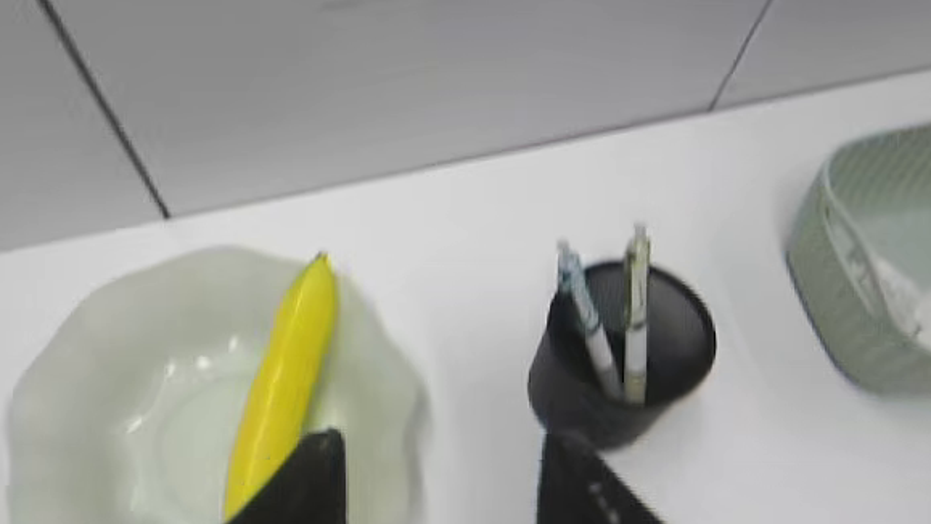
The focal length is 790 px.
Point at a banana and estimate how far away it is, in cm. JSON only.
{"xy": [285, 376], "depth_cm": 42.8}
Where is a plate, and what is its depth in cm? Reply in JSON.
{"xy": [87, 450], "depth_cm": 44.5}
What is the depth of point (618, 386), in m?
0.421
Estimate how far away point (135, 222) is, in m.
0.533
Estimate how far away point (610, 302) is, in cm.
41.0
